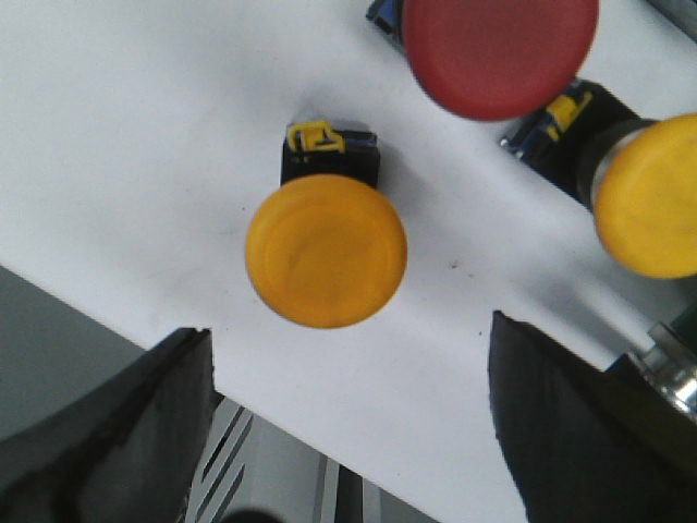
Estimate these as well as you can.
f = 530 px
Q: Estimate how far from the lens the surface at (341, 428) is. In inches, please. No need to be exact.
A: 9
Q: How much more remote from the camera is the surface at (431, 53) than the surface at (664, 410), in inches? No need to be exact.
A: 1
Q: Range to the surface at (365, 240), in inches? No need to be exact.
A: 5
Q: The surface at (21, 357) is less than 98 in from camera, true?
A: Yes
Q: What's the range from the camera to the surface at (558, 306), in inches? No need to be exact.
A: 9
